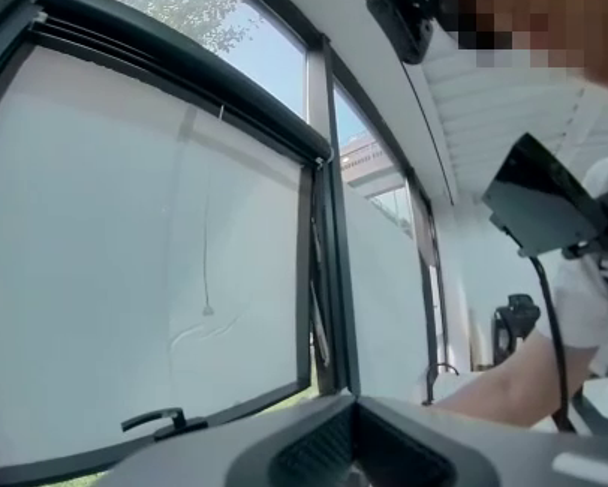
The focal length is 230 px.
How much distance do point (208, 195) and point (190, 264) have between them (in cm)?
15.1

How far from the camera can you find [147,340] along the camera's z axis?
0.331 m

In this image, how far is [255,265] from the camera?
52.2 cm

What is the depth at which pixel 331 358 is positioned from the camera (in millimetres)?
506

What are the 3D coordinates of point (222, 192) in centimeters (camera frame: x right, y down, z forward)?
(-18.0, -11.4, 50.0)

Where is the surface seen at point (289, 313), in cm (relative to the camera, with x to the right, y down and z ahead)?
(-3.9, 17.8, 55.8)

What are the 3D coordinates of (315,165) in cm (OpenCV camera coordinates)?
(3.0, -23.1, 66.7)

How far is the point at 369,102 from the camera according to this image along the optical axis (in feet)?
4.276

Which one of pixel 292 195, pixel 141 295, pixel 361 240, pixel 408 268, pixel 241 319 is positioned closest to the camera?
pixel 141 295

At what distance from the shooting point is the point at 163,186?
412mm

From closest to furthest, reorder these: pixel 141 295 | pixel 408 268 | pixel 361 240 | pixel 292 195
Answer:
pixel 141 295 < pixel 292 195 < pixel 361 240 < pixel 408 268

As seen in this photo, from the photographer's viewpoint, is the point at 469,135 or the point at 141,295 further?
the point at 469,135

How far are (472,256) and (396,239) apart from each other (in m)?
1.553

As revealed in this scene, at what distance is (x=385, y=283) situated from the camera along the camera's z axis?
36.94 inches

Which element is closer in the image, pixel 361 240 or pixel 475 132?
pixel 361 240

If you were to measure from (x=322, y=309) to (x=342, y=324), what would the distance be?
2.47 inches

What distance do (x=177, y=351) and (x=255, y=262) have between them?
24.8 cm

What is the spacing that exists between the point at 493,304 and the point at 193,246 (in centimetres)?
254.9

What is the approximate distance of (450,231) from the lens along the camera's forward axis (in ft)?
6.729

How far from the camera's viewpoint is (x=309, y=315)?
572 mm

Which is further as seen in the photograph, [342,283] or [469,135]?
[469,135]

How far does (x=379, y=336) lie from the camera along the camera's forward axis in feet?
2.656

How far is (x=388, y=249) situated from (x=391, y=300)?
247mm
